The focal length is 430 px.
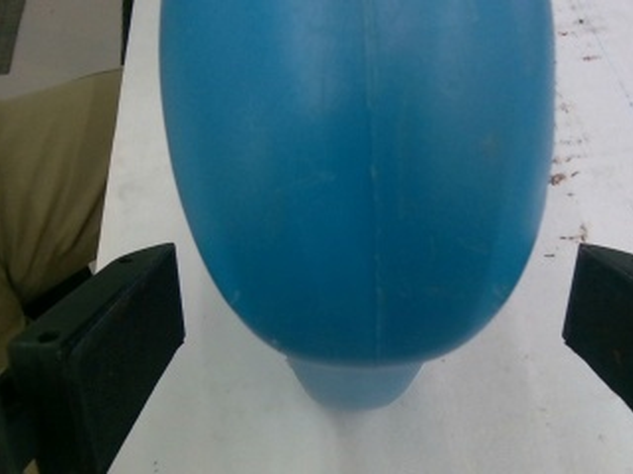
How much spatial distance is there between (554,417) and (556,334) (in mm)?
36

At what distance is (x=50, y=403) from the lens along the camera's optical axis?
6.1 centimetres

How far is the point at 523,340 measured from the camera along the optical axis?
0.620 ft

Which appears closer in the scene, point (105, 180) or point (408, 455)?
point (408, 455)

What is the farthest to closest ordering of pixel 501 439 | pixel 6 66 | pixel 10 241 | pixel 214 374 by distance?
pixel 6 66 → pixel 10 241 → pixel 214 374 → pixel 501 439

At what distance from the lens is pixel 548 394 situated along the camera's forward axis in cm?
17.9

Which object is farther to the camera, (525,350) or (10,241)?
(10,241)

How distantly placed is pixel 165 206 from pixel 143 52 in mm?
119

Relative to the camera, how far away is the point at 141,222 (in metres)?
0.228

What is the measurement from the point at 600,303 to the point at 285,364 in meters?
0.137

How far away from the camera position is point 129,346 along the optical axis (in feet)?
0.245

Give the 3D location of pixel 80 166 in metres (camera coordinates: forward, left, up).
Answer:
(0.378, 0.204, 0.061)

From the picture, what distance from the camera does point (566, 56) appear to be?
25.6 cm

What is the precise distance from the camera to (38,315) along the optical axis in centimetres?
42.9

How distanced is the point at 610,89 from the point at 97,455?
11.66 inches

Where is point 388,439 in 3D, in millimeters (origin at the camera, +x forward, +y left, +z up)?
(177, -30, -84)

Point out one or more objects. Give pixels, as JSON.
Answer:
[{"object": "blue bottle", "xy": [359, 178]}]

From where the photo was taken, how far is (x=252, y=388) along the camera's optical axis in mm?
190
